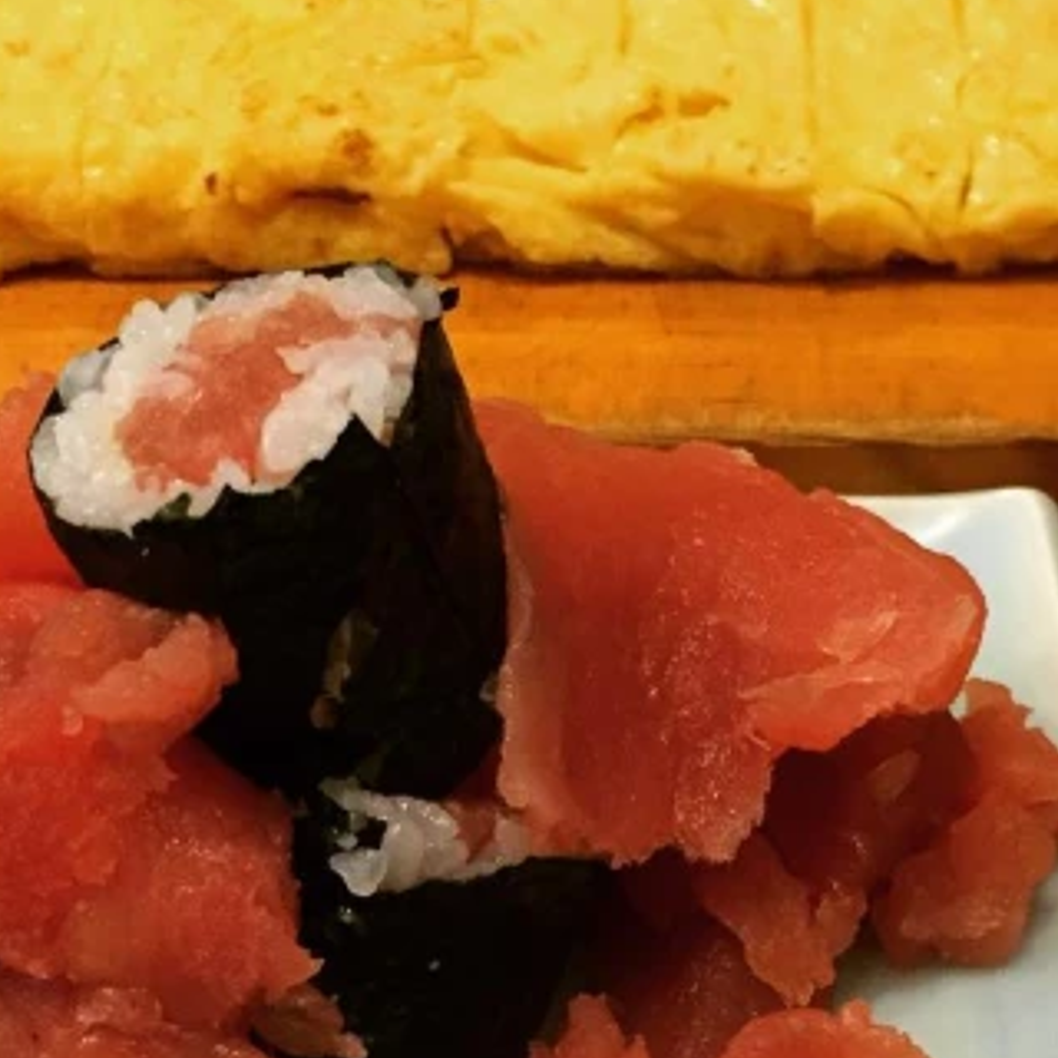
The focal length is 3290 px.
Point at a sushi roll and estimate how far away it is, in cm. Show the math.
Location: (295, 517)
Opposite edges: (176, 305), (454, 781)
Span in pixels = √((454 − 176)² + (781 − 305)²) = 551 px
Real span ≈ 5.2 cm
Depth = focal length × real span ÷ span in pixels = 3290 × 5.2 ÷ 551 = 31.0 cm
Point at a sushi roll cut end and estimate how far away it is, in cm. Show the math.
Location: (229, 391)
Opposite edges: (34, 477), (441, 299)
Span in pixels = √((441 − 34)² + (477 − 299)²) = 444 px
Real span ≈ 4.2 cm
Depth = focal length × real span ÷ span in pixels = 3290 × 4.2 ÷ 444 = 31.1 cm
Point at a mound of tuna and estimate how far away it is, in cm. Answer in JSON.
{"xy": [44, 907], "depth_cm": 31.6}
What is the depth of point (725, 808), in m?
0.33
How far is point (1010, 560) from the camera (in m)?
0.41
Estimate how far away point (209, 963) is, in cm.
31.5
